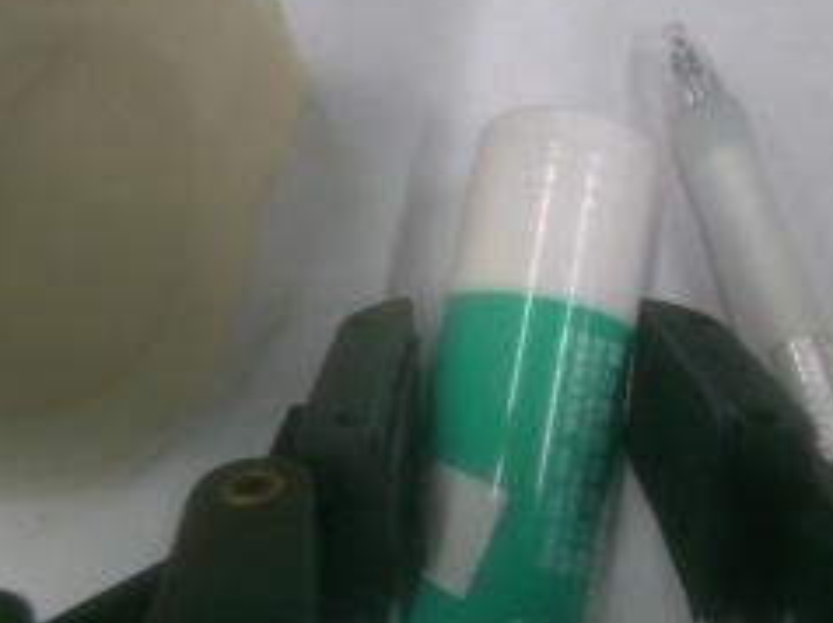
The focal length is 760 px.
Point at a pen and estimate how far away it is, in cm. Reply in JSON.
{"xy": [775, 306], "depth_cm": 10.8}
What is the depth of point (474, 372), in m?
0.091
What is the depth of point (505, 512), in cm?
8.3
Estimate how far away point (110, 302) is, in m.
0.080
